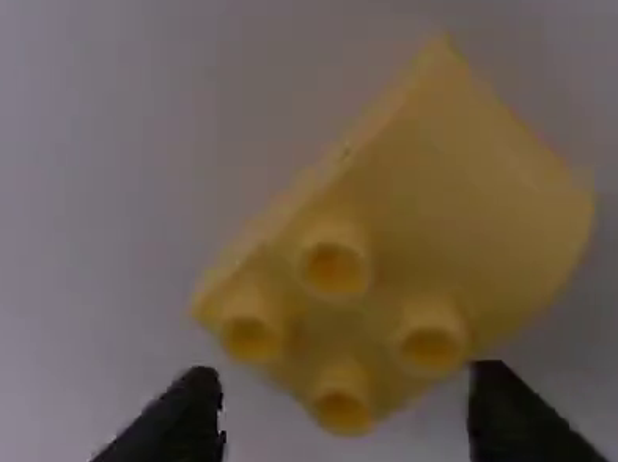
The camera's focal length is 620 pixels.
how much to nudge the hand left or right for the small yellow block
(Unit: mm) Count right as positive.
+11
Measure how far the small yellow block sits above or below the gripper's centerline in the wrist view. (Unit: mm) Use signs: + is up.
+34
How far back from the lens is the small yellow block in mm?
75
